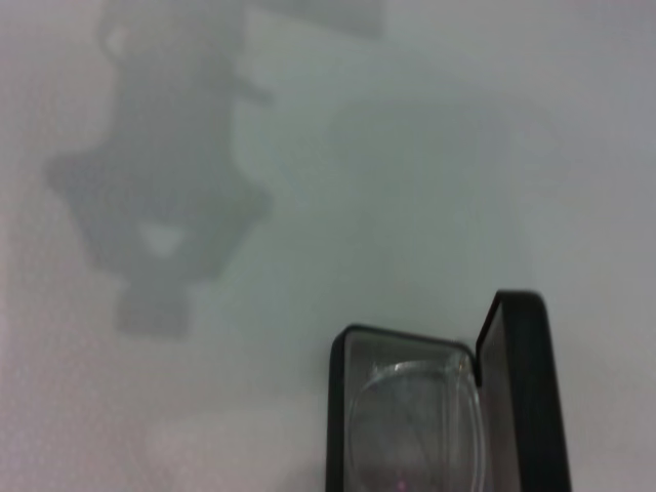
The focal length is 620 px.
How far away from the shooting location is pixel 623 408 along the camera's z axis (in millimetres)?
325

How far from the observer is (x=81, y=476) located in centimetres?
21.1

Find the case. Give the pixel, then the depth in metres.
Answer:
[338, 411], 0.252 metres

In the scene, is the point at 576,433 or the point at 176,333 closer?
the point at 176,333

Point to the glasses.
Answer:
(407, 429)

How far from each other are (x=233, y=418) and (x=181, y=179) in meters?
0.106

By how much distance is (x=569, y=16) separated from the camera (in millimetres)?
464

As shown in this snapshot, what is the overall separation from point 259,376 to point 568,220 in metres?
0.216

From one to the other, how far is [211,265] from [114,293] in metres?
0.041

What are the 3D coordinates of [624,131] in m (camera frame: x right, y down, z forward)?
(0.199, -0.080, 0.430)

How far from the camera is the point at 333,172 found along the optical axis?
1.025ft

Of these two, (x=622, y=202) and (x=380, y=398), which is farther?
(x=622, y=202)

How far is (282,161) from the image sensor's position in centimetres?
30.2

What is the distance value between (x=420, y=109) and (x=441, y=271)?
4.03 inches

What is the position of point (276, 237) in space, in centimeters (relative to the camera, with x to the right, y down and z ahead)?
(-2.7, -0.5, 28.3)

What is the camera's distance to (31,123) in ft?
0.853

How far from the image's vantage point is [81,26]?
0.291 meters

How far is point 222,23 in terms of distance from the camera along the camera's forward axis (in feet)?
1.068

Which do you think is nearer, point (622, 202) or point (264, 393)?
point (264, 393)
